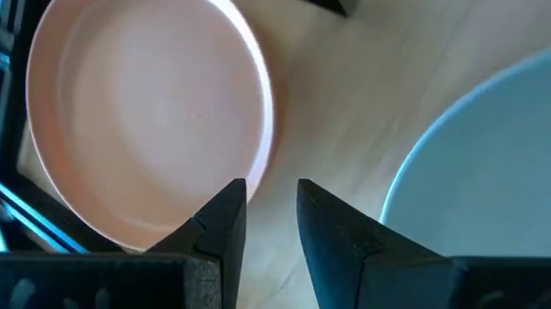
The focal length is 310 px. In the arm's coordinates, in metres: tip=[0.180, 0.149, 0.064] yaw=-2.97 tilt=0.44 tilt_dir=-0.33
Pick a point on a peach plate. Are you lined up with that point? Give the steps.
Peach plate: pixel (149, 99)
Where the gripper would land: (314, 155)
Offset right in the image ≈ -0.112 m
Offset up in the image ≈ 0.031 m
Image right, in the arm's axes = (cos(yaw), sin(yaw)) = (cos(-2.97), sin(-2.97)) = (-0.985, -0.171)
Image up, in the arm's axes = (-sin(yaw), cos(yaw)) = (0.171, -0.985)
Move = offset right × image right + offset up × image up = -0.112 × (-0.985, -0.171) + 0.031 × (0.171, -0.985) = (0.116, -0.011) m
New position = tip + move = (0.180, 0.149) + (0.116, -0.011) = (0.296, 0.138) m
Length of the move = √(0.116² + (-0.011)²) = 0.117 m
Lined up (within 0.02 m)? 0.117 ≥ 0.02, so no
